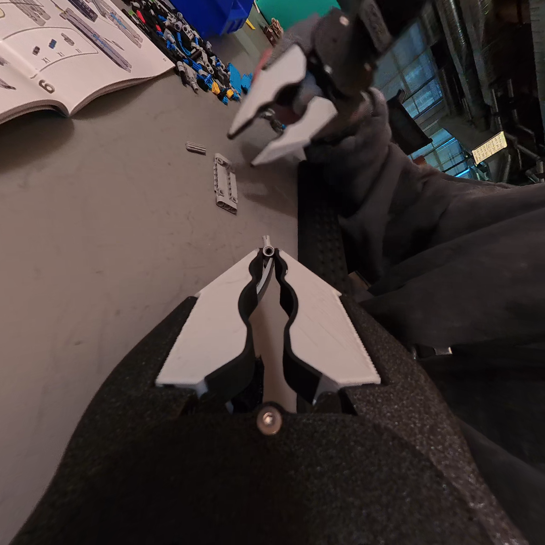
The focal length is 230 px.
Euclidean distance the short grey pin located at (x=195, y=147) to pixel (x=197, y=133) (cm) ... 3.6
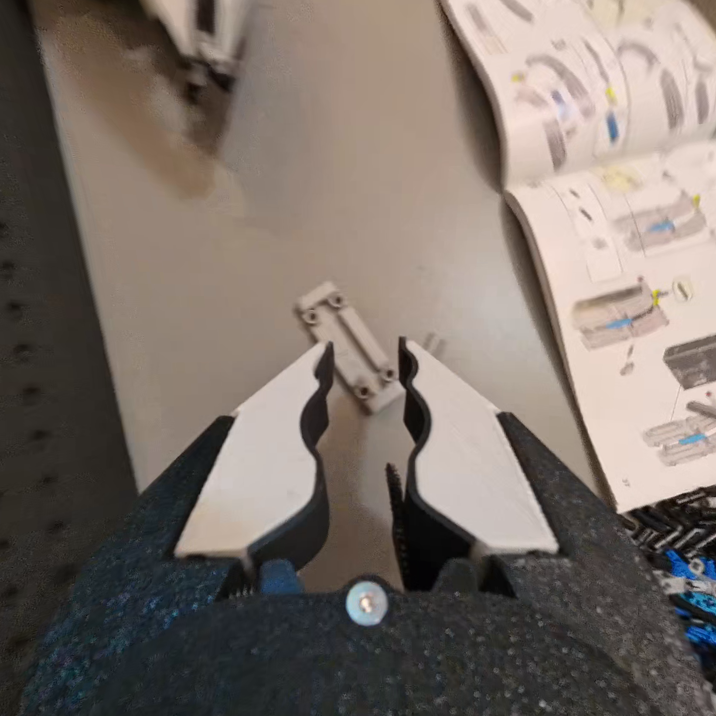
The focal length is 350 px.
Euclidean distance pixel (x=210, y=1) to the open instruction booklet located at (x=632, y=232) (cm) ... 22.1
